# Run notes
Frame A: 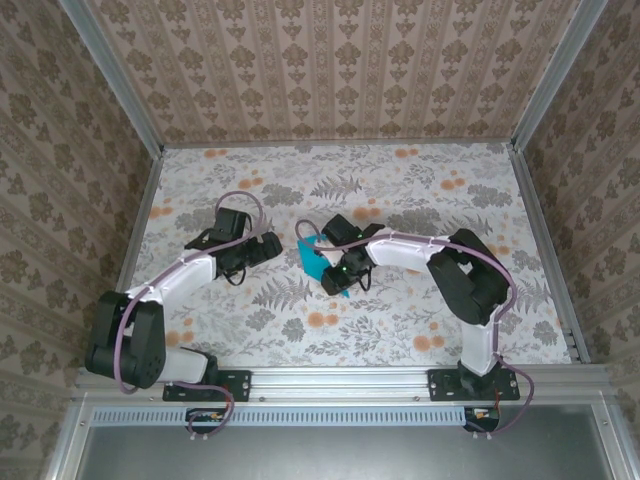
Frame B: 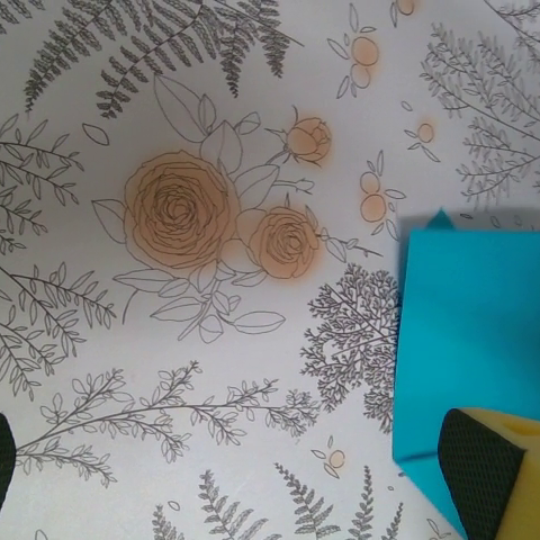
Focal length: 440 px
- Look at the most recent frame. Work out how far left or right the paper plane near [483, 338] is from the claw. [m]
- Best guess: 0.120 meters to the right.
